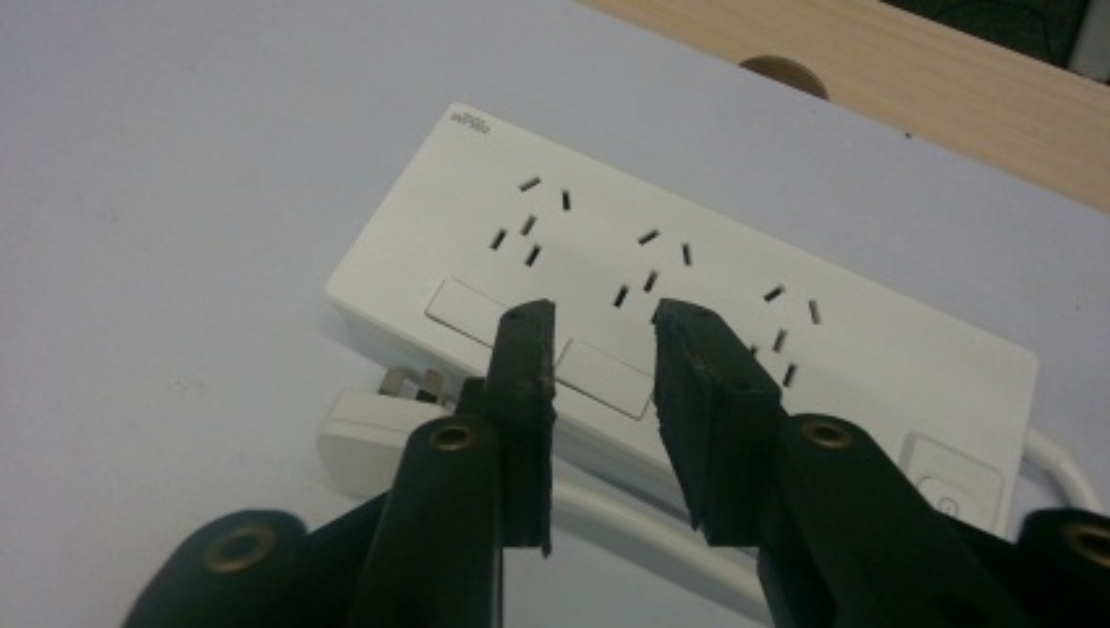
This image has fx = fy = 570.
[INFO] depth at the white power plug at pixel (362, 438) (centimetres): 15.2
